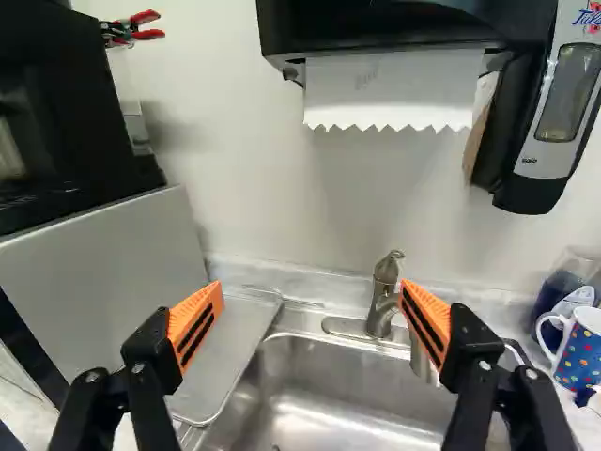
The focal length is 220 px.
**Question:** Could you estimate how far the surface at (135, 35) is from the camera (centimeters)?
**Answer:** 38.0

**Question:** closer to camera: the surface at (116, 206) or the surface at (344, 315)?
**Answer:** surface at (116, 206)

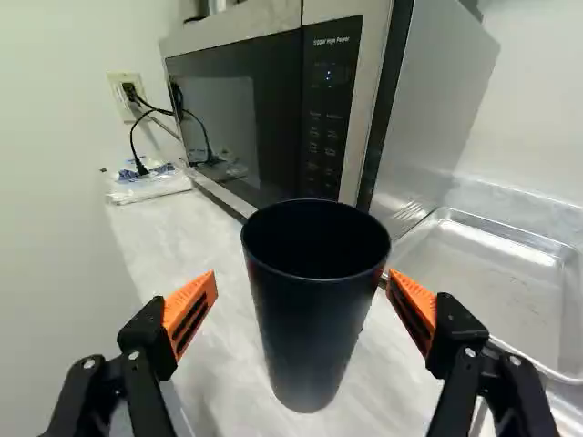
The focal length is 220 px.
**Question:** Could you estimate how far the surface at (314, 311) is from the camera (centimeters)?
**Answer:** 10.8

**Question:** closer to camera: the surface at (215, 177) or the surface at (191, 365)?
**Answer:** surface at (191, 365)

